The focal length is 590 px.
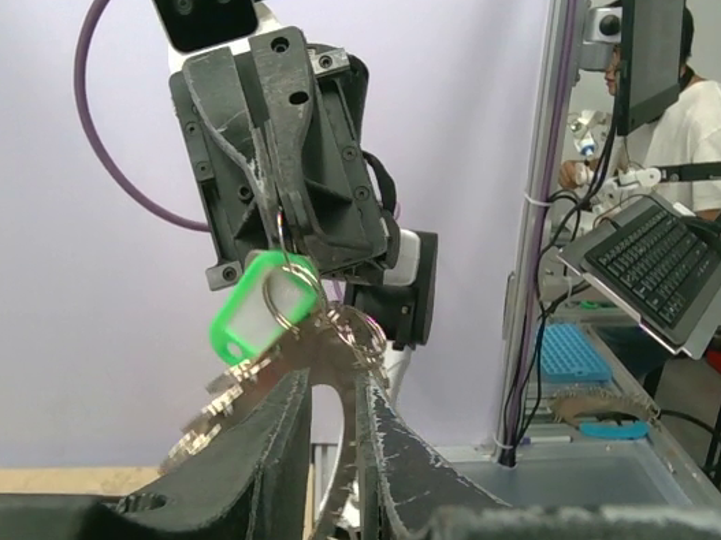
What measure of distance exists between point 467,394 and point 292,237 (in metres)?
0.771

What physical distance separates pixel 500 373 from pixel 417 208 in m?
0.285

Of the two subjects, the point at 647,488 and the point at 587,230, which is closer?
the point at 587,230

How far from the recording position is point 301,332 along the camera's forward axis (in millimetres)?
170

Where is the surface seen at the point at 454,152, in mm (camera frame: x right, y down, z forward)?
(120, -149, 754)

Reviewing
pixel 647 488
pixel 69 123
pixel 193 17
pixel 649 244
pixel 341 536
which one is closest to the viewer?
pixel 193 17

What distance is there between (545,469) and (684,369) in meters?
2.090

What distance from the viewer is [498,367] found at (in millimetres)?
879

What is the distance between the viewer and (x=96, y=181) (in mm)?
758

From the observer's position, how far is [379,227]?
248mm

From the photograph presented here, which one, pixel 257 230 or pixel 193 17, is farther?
pixel 193 17

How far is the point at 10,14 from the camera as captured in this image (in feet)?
2.246

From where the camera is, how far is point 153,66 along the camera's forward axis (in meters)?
0.707

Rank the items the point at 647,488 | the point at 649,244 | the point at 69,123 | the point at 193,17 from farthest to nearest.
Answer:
1. the point at 647,488
2. the point at 649,244
3. the point at 69,123
4. the point at 193,17

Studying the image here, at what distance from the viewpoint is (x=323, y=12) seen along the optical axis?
2.252 feet

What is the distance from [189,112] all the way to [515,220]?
0.609 meters

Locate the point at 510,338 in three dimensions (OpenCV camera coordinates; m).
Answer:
(0.214, 0.098, 0.832)

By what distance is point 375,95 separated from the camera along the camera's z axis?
0.724 m

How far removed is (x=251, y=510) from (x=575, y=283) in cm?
84.3

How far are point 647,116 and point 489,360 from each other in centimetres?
40.5

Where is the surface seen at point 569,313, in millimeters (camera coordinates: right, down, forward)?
(493, 103, 1377)

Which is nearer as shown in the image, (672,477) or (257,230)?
(257,230)

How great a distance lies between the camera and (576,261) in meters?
0.694
